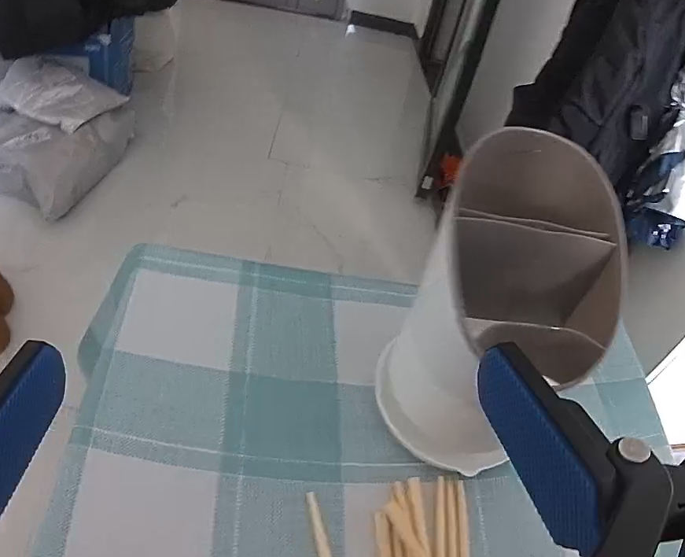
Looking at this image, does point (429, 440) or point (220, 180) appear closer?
point (429, 440)

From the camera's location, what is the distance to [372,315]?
0.367m

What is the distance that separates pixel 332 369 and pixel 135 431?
0.134 m

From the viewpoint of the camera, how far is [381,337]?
0.354 metres

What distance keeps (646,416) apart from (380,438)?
248 millimetres

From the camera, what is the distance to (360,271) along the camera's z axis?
1013 millimetres

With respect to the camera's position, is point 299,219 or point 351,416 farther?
point 299,219

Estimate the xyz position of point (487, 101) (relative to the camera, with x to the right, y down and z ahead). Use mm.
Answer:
(384, -437, 1151)

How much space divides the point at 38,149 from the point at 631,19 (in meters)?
1.052

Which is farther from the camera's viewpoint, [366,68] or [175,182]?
[366,68]

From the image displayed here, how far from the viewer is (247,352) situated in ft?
1.034

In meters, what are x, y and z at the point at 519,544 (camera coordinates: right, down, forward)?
(0.116, 0.169, 0.260)

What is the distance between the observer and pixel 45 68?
930mm

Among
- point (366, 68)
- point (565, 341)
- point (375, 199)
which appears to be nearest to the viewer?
point (565, 341)

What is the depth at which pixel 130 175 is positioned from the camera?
1.042 metres

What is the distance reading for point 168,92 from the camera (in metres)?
1.351

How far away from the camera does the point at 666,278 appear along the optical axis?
50.9 centimetres

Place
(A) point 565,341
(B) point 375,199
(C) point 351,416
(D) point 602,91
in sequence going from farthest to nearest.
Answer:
(B) point 375,199 > (D) point 602,91 > (C) point 351,416 > (A) point 565,341

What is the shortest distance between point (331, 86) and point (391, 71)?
38.1 cm

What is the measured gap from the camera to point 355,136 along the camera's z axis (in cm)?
141.0

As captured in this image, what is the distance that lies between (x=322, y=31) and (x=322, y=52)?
0.310m

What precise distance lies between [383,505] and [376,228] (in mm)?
896

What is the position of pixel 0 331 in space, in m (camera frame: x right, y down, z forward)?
(-0.545, 0.105, 0.643)
